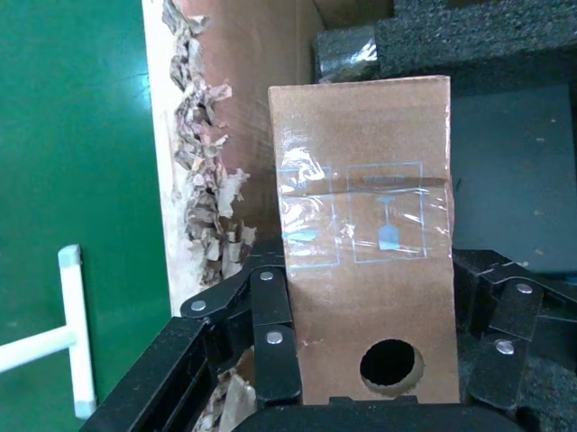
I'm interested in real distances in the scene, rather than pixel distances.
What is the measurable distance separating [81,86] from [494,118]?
0.571 metres

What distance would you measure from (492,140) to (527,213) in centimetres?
12.8

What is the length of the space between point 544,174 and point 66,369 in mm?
743

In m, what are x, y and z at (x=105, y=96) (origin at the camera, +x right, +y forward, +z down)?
(-0.209, 0.472, -0.137)

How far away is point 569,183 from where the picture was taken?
0.564 m

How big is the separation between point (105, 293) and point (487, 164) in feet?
1.899

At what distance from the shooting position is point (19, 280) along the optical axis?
548 millimetres

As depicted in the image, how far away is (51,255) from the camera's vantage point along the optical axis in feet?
1.735

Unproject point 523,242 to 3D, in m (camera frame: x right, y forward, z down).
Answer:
(0.372, 0.586, 0.042)

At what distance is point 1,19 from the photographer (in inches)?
19.86

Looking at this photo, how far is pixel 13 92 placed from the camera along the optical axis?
51.1cm

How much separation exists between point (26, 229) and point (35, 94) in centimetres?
17.0

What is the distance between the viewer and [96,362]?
20.98 inches

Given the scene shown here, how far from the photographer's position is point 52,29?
48.4 cm

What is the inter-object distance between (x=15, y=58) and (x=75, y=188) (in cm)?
17.1

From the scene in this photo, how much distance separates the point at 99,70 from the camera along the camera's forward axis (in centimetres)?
46.9

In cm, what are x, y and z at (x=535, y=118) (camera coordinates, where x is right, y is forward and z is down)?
(38.0, 56.8, -15.1)

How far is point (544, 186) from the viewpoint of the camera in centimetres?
57.3
